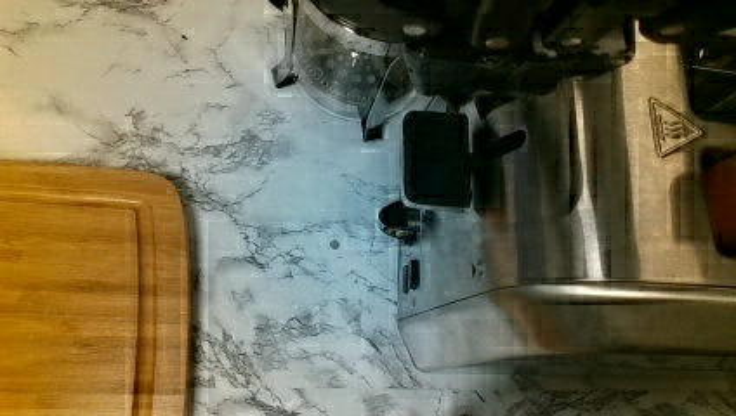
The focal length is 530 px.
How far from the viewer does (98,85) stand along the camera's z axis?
34.2cm

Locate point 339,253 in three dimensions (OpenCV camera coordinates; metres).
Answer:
(-0.023, 0.033, 0.341)

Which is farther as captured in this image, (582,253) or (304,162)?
(304,162)

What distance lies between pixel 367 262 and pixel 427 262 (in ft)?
0.28

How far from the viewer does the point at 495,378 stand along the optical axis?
337 mm

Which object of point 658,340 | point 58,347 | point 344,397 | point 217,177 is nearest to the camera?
point 658,340

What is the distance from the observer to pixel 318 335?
0.32m

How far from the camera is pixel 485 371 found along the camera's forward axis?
337 millimetres

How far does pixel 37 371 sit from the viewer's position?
0.900 ft

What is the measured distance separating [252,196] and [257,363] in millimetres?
102

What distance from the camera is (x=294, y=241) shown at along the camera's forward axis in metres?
0.34

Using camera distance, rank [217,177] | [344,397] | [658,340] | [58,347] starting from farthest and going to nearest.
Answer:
1. [217,177]
2. [344,397]
3. [58,347]
4. [658,340]

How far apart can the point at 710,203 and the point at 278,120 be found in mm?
258

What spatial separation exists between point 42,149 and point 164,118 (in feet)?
0.24

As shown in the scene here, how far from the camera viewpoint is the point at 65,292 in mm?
287

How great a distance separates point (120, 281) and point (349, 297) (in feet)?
0.43

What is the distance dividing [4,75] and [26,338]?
16.8 centimetres

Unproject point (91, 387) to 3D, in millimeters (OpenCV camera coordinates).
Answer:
(-147, 96, 277)

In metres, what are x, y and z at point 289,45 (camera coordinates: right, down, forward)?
(-0.054, -0.098, 0.334)

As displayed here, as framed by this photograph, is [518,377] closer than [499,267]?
No

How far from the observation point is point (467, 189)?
0.20 m

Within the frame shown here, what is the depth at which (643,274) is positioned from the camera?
0.17 m

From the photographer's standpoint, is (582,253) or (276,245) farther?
(276,245)
